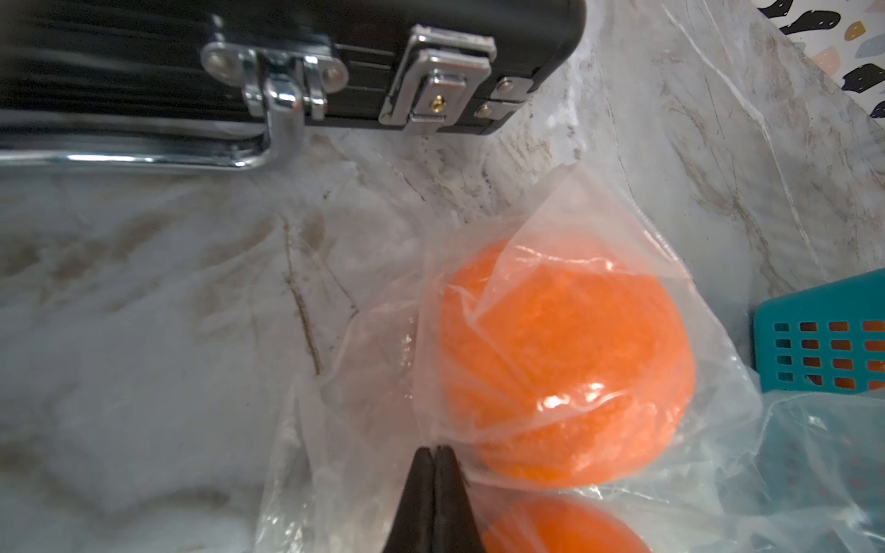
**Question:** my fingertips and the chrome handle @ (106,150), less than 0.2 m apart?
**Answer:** yes

